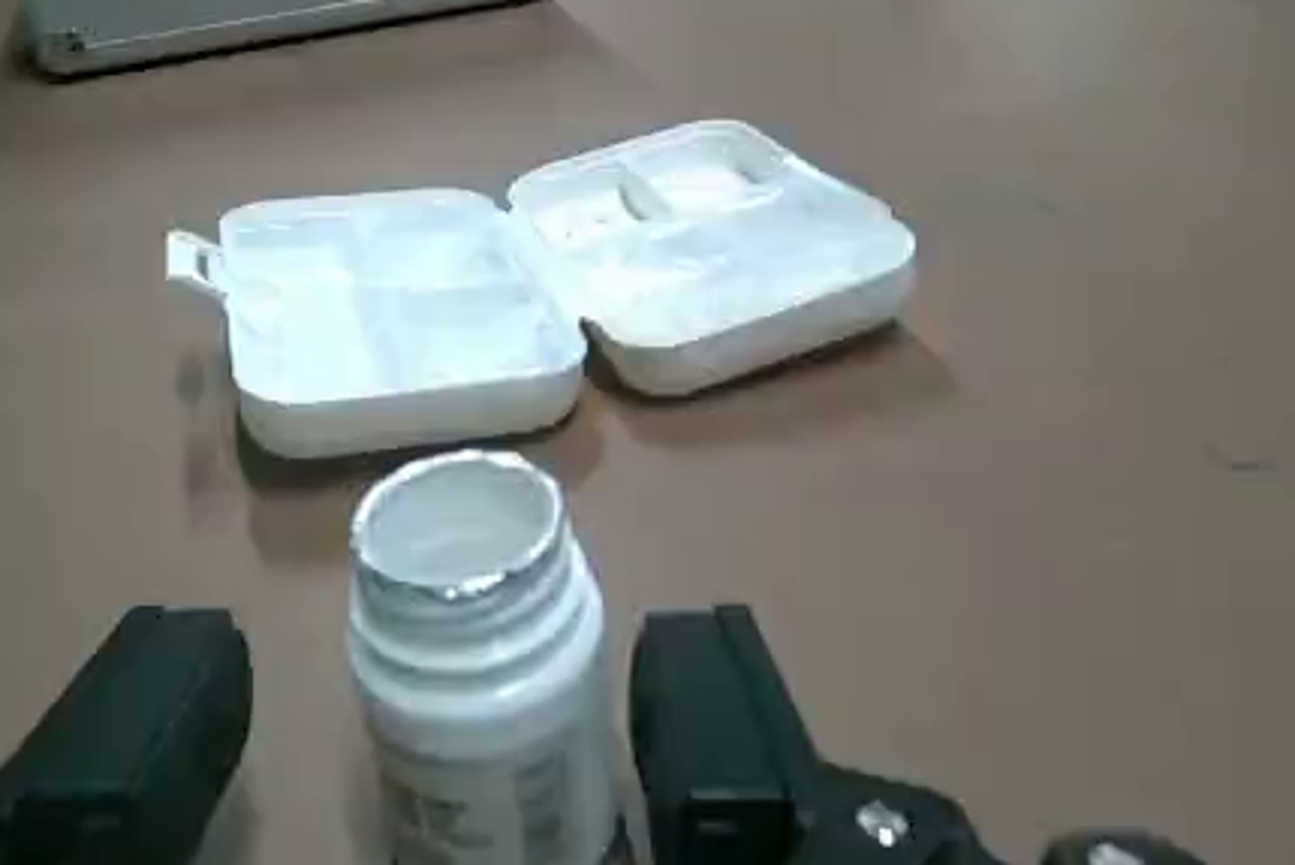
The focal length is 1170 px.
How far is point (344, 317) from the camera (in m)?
0.273
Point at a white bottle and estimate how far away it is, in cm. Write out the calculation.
Position in the image: (477, 643)
Endpoints: (362, 694), (602, 676)
Size in pixels = √((602 - 362)² + (694 - 676)²) = 241 px
Real size ≈ 2.9 cm
Depth = focal length · real size / size in pixels = 1170 · 2.9 / 241 = 14.1 cm
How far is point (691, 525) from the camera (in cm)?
21.9
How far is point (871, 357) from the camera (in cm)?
26.5
